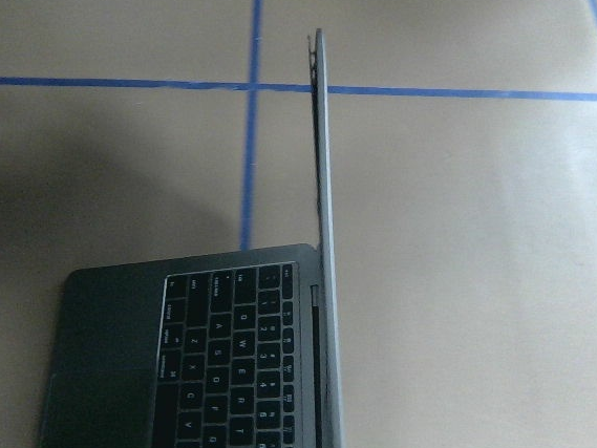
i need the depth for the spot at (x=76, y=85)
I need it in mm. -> approx. 490 mm
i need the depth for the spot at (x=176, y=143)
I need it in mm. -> approx. 475 mm
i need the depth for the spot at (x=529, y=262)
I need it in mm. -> approx. 460 mm
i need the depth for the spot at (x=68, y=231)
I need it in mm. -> approx. 425 mm
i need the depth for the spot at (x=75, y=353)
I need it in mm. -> approx. 374 mm
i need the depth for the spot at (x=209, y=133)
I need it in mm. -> approx. 484 mm
